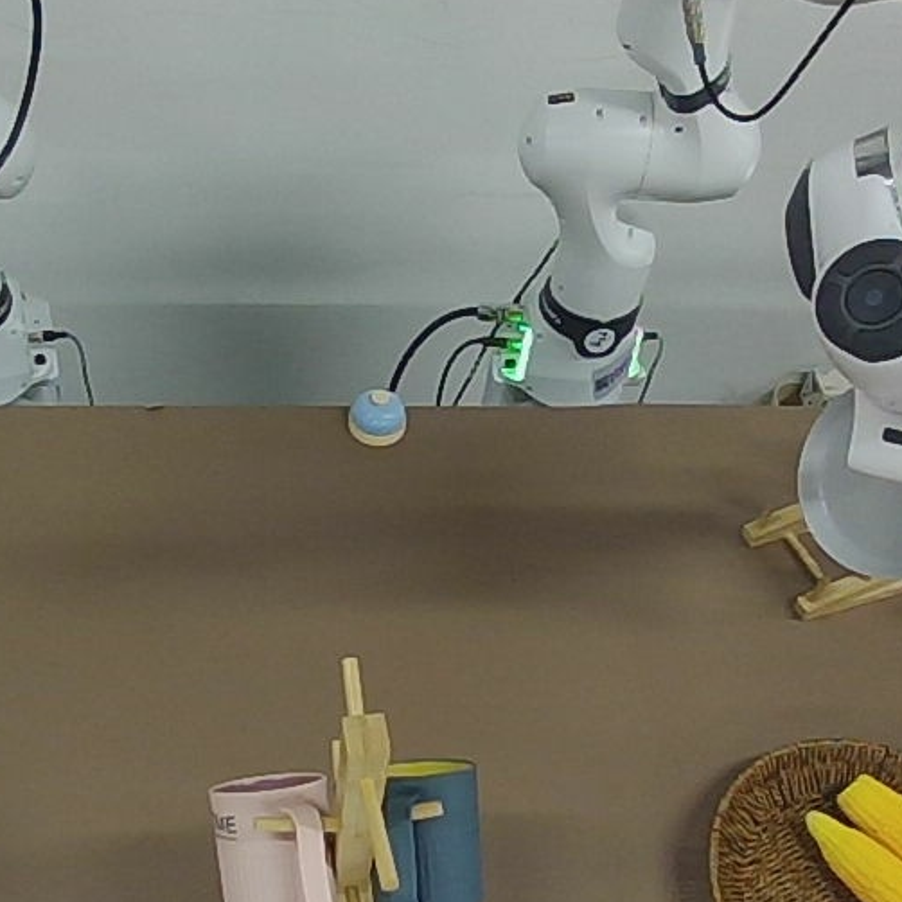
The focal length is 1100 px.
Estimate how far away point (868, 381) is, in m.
0.707
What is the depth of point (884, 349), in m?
0.669
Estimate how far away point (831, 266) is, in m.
0.682
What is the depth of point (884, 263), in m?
0.659
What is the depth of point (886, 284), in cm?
66.0
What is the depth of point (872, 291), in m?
0.666
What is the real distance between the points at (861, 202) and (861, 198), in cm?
0.3
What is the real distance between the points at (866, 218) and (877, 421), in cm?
16.7
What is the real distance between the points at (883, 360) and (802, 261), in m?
0.105
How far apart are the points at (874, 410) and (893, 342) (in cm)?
14.1
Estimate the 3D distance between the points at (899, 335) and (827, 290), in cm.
5.1
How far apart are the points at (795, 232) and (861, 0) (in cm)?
19.8
